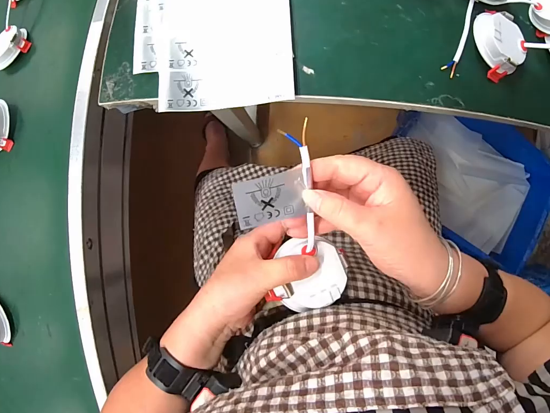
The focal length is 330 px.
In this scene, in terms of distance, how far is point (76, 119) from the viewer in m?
0.331

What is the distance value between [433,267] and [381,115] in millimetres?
880

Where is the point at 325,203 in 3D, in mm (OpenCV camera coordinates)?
(35, -2, 229)

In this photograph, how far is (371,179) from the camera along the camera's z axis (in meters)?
0.227

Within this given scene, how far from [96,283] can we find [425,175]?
54.3 cm

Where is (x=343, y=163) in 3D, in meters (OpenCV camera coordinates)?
(0.049, -0.031, 0.232)

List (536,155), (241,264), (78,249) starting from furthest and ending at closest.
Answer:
(536,155)
(78,249)
(241,264)

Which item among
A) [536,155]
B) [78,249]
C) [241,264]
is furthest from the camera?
[536,155]

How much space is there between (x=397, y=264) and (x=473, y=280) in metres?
0.074

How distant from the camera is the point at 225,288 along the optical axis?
10.46 inches

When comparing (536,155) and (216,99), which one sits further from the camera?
(536,155)

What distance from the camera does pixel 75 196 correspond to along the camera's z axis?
13.14 inches

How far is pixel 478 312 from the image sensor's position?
0.761ft

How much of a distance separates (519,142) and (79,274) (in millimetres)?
1267

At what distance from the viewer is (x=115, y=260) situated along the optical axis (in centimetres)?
42.1

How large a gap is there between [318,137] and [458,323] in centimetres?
90.4

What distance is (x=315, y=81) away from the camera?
29.2 centimetres

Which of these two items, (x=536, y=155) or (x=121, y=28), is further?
(x=536, y=155)

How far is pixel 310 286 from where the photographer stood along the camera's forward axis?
0.283 metres

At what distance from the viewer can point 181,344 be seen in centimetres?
26.7

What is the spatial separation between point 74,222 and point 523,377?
49.1 cm

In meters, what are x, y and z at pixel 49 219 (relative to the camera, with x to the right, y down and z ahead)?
(-0.284, 0.017, 0.340)
